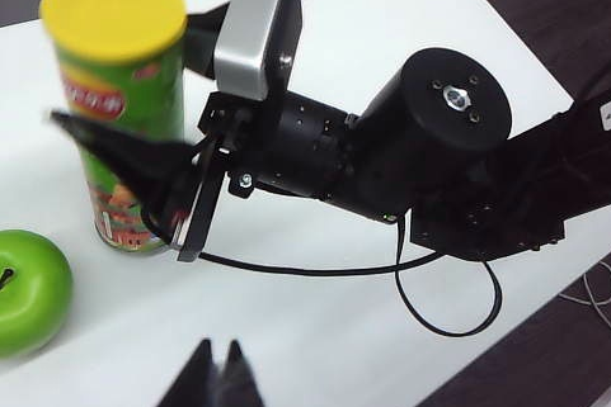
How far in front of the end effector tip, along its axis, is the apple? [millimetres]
196 mm
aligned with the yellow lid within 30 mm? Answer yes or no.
No
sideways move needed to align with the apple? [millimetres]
156 mm to the left
